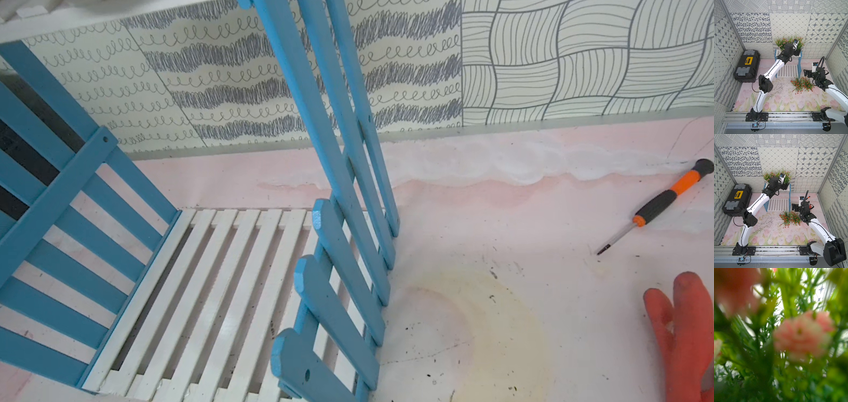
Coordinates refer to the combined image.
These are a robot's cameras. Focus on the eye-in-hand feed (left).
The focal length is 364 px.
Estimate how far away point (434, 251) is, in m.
0.372
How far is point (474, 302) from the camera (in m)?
0.332
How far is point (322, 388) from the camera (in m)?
0.203
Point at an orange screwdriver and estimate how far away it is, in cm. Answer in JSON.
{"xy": [660, 204], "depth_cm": 33.2}
